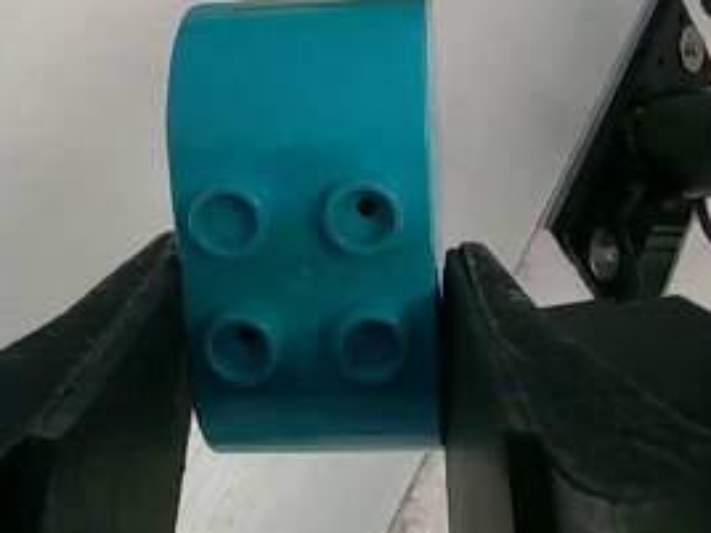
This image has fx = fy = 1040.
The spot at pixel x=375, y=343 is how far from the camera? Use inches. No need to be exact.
5 inches.

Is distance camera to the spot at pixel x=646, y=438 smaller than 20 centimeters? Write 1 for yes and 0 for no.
1

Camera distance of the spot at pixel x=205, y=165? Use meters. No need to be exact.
0.12 meters.

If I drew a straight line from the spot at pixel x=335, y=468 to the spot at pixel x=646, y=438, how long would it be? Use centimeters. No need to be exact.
37 centimeters.

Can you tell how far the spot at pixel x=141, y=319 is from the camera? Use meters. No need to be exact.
0.11 meters.

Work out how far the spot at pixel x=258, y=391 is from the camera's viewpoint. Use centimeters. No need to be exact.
13 centimeters.

